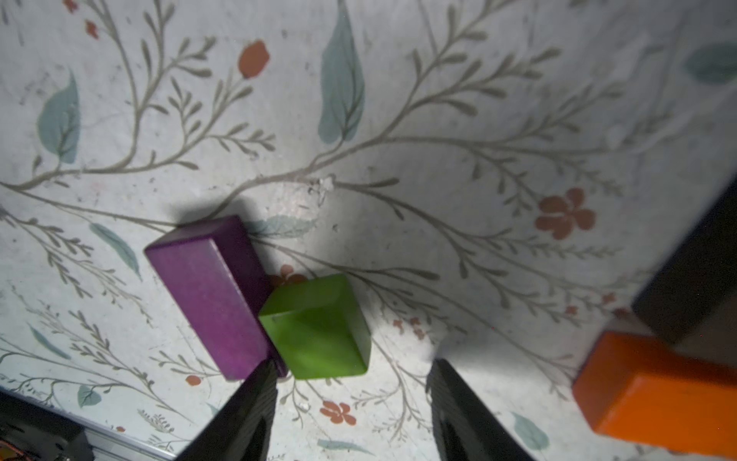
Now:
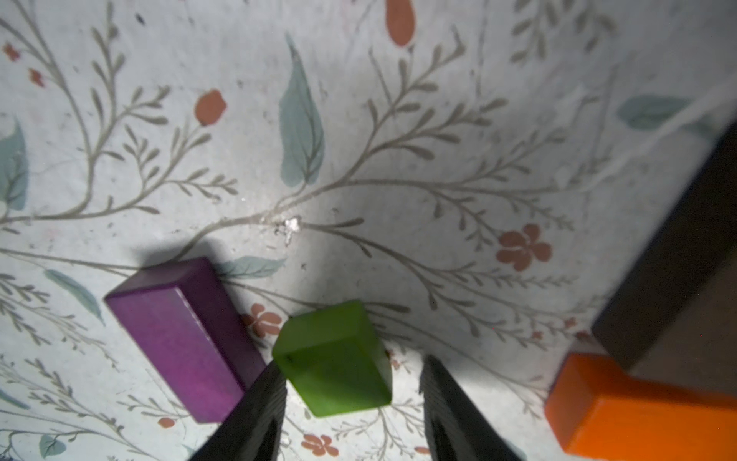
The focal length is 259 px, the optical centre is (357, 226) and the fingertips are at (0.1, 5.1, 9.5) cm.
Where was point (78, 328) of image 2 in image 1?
[117, 283]
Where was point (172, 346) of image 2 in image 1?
[205, 299]
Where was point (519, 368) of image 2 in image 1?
[549, 346]
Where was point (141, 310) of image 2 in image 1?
[177, 261]
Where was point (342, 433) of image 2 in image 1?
[361, 402]
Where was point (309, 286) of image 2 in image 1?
[339, 248]
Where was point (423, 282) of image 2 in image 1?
[455, 248]
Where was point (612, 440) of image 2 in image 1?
[648, 423]
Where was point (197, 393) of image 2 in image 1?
[227, 348]
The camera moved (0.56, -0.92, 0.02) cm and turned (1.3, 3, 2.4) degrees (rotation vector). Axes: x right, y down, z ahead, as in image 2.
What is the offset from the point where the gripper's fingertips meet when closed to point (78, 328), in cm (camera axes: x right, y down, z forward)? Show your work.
Same point in image 1: (117, 283)
Lens distortion: small, but non-square pixels can throw off triangulation
Depth by eye ~ 10.6 cm
Right of the camera ~ -11.5 cm
Down from the camera ~ 3.9 cm
Offset = (right, down, depth) - fingertips = (-11.5, 3.9, 10.6) - (0.1, 5.1, 9.5) = (-11.6, -1.2, 1.1) cm
If I closed now, would that point be between the fingertips? no
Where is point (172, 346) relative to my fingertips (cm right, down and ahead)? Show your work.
Same point in image 1: (205, 299)
Lens distortion: small, but non-square pixels can throw off triangulation
Depth by eye ~ 8.2 cm
Right of the camera ~ -5.9 cm
Down from the camera ~ 3.6 cm
Offset = (right, down, depth) - fingertips = (-5.9, 3.6, 8.2) - (0.1, 5.1, 9.5) = (-6.0, -1.5, -1.3) cm
If I closed now, would that point be between the fingertips? no
